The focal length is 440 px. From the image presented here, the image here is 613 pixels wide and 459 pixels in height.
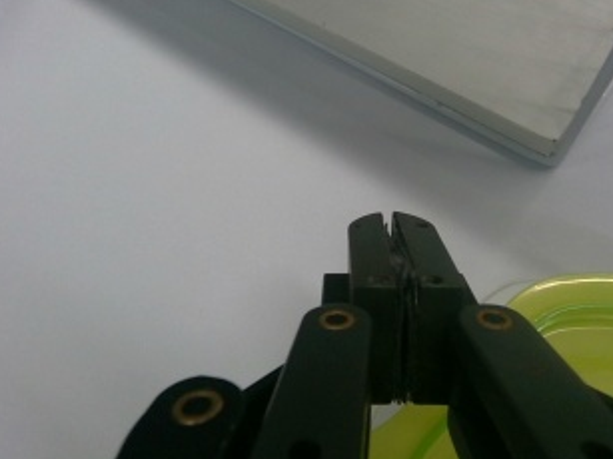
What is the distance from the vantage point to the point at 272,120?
0.665 feet

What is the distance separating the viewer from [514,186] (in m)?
0.166

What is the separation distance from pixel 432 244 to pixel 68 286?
0.156 metres

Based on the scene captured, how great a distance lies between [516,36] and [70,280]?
215 mm

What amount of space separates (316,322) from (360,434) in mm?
25

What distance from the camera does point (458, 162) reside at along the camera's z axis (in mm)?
175

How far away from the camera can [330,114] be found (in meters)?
0.198

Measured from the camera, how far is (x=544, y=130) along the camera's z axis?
0.514ft

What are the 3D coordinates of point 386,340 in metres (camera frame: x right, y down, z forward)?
(0.015, 0.020, 0.078)

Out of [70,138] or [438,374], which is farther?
[70,138]

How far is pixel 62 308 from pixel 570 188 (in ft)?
0.677

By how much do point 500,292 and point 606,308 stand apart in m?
0.036

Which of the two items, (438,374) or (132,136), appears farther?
(132,136)

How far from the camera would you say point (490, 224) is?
0.161m

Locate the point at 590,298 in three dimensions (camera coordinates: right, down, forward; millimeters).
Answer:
(85, 21, 122)

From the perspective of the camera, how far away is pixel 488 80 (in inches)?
6.78

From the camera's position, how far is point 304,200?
0.182 metres

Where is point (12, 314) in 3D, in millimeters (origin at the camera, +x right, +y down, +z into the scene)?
(-116, 34, 185)

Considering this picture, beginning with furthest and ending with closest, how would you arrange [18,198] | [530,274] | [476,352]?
[18,198] > [530,274] > [476,352]

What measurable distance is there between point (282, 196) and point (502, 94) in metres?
0.099

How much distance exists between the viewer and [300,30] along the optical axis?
0.214 m

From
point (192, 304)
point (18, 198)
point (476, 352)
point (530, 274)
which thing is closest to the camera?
point (476, 352)

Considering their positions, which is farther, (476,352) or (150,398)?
(150,398)
